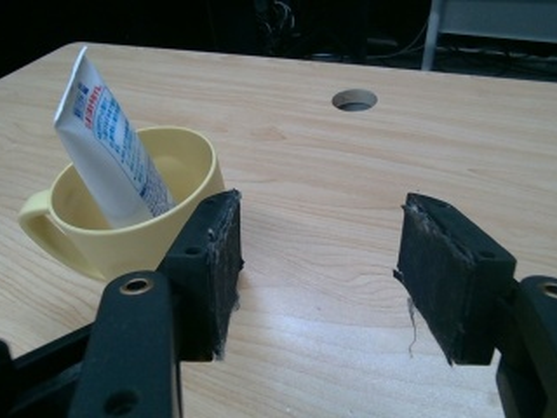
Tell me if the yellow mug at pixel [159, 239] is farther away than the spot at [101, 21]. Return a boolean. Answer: false
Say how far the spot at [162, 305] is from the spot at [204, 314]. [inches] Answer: 0.5 in
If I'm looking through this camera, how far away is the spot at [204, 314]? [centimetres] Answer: 7.6 cm
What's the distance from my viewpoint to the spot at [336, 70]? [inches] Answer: 18.5 in
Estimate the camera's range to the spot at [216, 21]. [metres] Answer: 1.445 m
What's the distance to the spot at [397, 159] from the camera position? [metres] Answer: 0.334 m
